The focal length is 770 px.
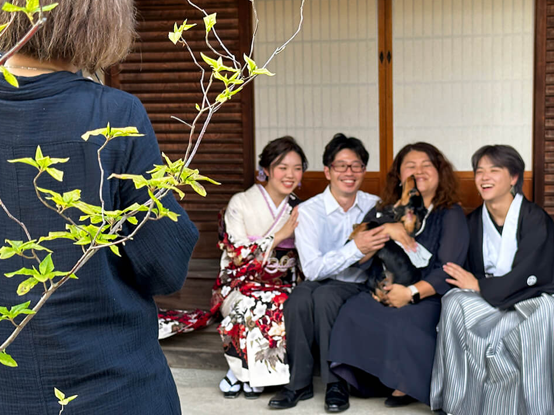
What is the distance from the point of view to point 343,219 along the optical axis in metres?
4.13

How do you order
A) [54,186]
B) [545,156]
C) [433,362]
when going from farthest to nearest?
[545,156] > [433,362] > [54,186]

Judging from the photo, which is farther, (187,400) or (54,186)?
(187,400)

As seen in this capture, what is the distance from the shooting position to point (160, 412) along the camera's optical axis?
4.38 ft

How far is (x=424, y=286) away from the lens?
381 centimetres

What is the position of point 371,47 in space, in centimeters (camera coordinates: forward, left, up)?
(450, -55, 93)

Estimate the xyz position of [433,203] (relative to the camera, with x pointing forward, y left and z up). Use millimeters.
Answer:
(4000, -810, 21)

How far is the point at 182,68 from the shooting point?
4644 mm

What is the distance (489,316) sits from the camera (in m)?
3.56

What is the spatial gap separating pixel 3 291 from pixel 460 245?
2.93 m

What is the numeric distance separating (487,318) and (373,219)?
797 mm

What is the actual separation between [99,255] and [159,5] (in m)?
3.66

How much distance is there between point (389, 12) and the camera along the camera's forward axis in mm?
4452

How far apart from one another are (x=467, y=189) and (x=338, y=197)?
0.82 m

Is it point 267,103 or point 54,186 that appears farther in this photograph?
point 267,103

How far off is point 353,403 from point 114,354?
2.65 metres

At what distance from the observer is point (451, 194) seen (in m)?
3.97

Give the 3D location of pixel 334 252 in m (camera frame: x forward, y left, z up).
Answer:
(3.93, -0.29, -0.23)

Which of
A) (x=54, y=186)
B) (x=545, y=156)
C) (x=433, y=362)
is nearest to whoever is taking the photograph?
(x=54, y=186)

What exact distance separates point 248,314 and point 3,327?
2.68 m

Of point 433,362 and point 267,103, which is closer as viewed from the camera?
point 433,362

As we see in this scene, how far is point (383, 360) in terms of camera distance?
363 cm

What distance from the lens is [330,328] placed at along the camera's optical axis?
3767 mm
